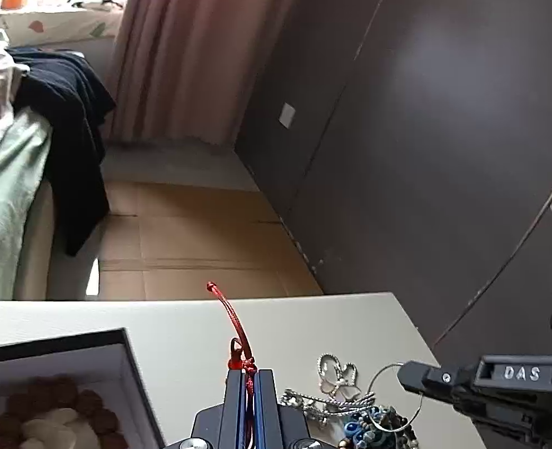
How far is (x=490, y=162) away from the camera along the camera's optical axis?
621 mm

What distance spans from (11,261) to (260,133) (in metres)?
1.32

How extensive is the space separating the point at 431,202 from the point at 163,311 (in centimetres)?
68.4

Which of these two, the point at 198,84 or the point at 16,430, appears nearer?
the point at 16,430

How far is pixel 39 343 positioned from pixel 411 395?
315 mm

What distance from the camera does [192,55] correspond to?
136.7 centimetres

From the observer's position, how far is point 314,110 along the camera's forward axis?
3.937 feet

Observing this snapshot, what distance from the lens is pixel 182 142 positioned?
5.441ft

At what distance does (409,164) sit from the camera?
82.0 centimetres

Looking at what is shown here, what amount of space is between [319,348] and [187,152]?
1.47 metres

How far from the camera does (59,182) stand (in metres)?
0.71

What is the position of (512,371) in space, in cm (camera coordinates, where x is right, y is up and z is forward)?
(12.2, -6.6, 13.1)

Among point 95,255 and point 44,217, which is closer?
point 44,217

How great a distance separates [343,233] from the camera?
3.373 feet

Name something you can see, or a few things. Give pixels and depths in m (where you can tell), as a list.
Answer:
- dark wall (439, 126): 0.739 m
- brown bead bracelet (60, 394)
- floor (189, 238): 1.084 m
- thin silver ring (397, 396)
- red cord bracelet (243, 342)
- open black box (50, 421): 0.147 m

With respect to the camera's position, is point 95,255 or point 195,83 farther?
point 195,83

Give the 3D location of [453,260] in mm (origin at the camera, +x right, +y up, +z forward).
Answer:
(396, -63, 686)

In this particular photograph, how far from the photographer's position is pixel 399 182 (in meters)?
0.85
